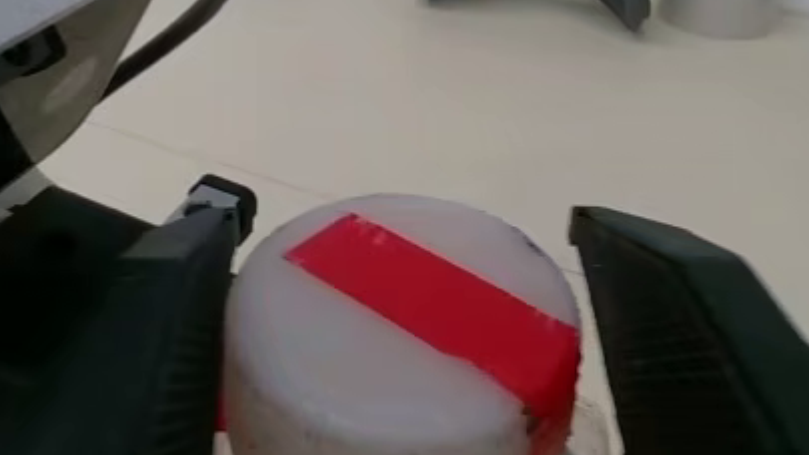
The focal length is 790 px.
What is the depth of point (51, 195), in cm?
13.4
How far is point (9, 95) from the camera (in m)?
0.090
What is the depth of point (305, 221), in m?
0.098
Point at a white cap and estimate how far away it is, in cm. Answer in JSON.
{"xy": [385, 449], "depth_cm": 7.5}
